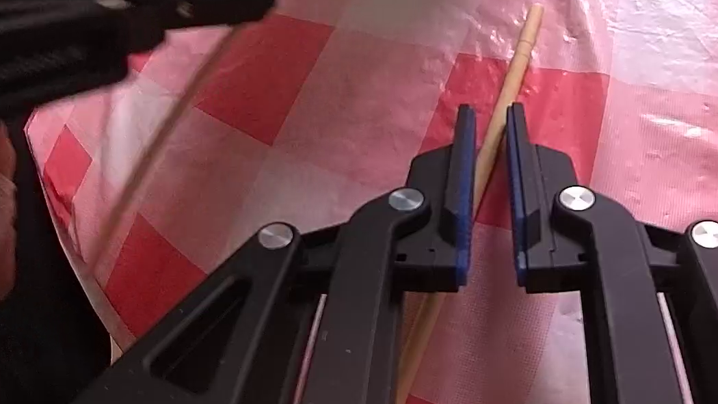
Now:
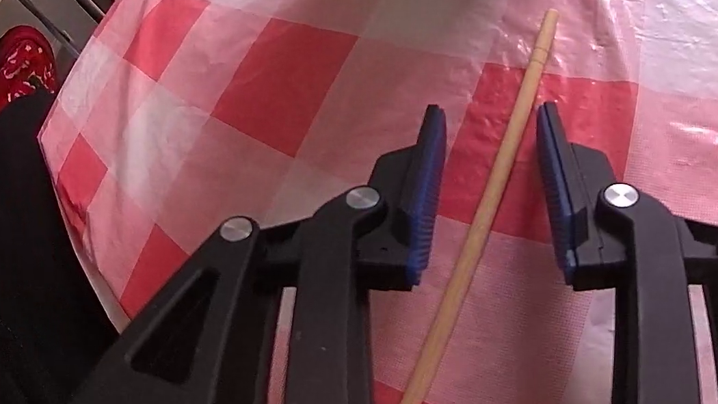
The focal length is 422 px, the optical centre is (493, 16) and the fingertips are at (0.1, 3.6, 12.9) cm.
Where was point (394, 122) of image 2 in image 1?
[368, 111]
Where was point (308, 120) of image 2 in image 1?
[286, 109]
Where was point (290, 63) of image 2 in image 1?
[270, 52]
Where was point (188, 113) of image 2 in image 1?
[170, 103]
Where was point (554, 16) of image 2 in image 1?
[539, 11]
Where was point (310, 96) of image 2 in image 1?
[287, 85]
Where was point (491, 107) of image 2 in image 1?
[463, 96]
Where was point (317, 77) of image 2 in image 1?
[295, 67]
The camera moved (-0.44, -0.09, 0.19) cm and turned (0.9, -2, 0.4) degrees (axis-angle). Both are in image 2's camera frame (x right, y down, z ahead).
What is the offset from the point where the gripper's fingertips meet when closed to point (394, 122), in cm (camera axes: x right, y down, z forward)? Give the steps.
Same point in image 1: (368, 111)
Lens distortion: too large to triangulate
Estimated depth ~ 13.8 cm
Right of the camera ~ -3.4 cm
Down from the camera ~ 3.6 cm
From the fingertips = (right, down, depth) - fingertips = (-3.4, 3.6, 13.8) - (0.1, 3.6, 12.9) = (-3.5, 0.0, 0.9) cm
Is that point where the fingertips would close? maybe
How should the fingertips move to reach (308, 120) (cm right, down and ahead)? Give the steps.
Same point in image 1: (286, 109)
Lens distortion: too large to triangulate
Estimated depth ~ 14.3 cm
Right of the camera ~ -6.9 cm
Down from the camera ~ 3.9 cm
From the fingertips = (right, down, depth) - fingertips = (-6.9, 3.9, 14.3) - (0.1, 3.6, 12.9) = (-7.0, 0.3, 1.4) cm
Is that point where the fingertips would close? no
